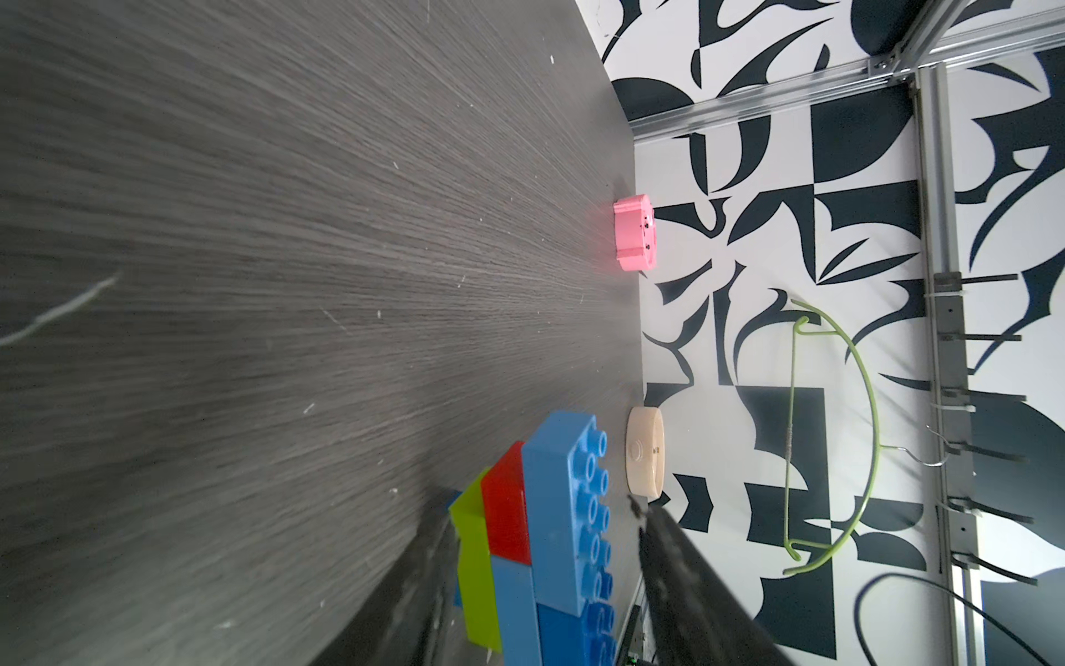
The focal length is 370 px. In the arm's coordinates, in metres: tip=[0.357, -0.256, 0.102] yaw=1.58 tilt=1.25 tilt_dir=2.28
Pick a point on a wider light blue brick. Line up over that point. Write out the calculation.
Wider light blue brick: pixel (512, 576)
Where the gripper would land: (319, 497)
Gap right in the image ≈ 0.046 m
Gap up in the image ≈ -0.032 m
Image right, in the arm's axes = (cos(yaw), sin(yaw)) = (cos(1.58), sin(1.58)) = (-0.009, 1.000)
Image up, in the arm's axes = (-sin(yaw), cos(yaw)) = (-1.000, -0.009)
Move = gap right · image right + gap up · image up = 0.046 · (-0.009, 1.000) + (-0.032) · (-1.000, -0.009) = (0.032, 0.046) m
New position = tip + move = (0.357, -0.256) + (0.032, 0.046) = (0.389, -0.210) m
Length of the move = √(0.032² + 0.046²) = 0.056 m
Lined up before the move (within 0.02 m)? 0.056 ≥ 0.02, so no
